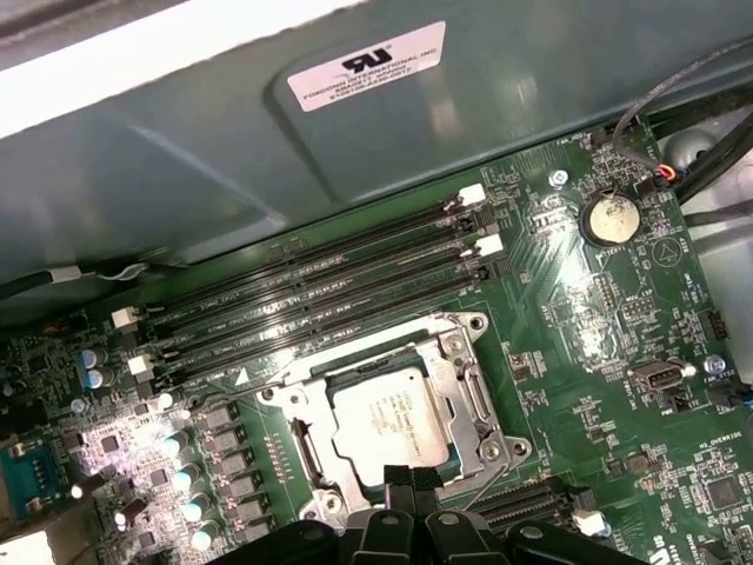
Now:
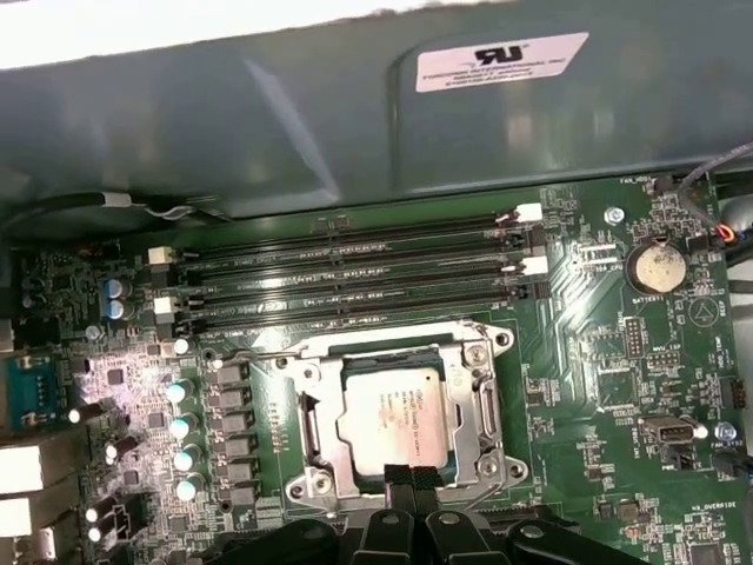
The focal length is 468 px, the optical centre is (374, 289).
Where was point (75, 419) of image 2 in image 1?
[78, 494]
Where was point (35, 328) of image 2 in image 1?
[20, 415]
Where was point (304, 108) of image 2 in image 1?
[202, 152]
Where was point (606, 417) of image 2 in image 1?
[595, 376]
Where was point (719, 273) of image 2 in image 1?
[673, 211]
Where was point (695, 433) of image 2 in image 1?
[684, 373]
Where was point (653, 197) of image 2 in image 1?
[592, 151]
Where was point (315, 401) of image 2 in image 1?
[308, 425]
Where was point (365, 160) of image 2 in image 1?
[291, 183]
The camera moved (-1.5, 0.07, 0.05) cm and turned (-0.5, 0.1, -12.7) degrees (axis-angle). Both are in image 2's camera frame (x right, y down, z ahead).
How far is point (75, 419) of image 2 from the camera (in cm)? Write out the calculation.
In image 1: (78, 494)
Lens distortion: small
Without the rotation = (78, 494) rotated by (0.5, -0.1, 12.7) degrees = (40, 420)
Shift in x = 40 − 75 = -35 px
Pixels from centre = 40 − 374 = -334 px
Depth = (focal length × move right − pixels from centre × move ahead) / shift = (468 × (-1.5) − (-334) × 0.05) / (-35) = (-702 − (-16.7)) / (-35) = -685.3 / (-35) = 19.6 cm
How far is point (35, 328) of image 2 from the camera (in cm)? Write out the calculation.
In image 1: (20, 415)
Lens distortion: small
Without the rotation = (20, 415) rotated by (0.5, -0.1, 12.7) degrees = (1, 330)
Shift in x = 1 − 35 = -34 px
Pixels from centre = 1 − 374 = -373 px
Depth = (focal length × move right − pixels from centre × move ahead) / shift = (468 × (-1.5) − (-373) × 0.05) / (-34) = (-702 − (-18.65)) / (-34) = -683.35 / (-34) = 20.1 cm
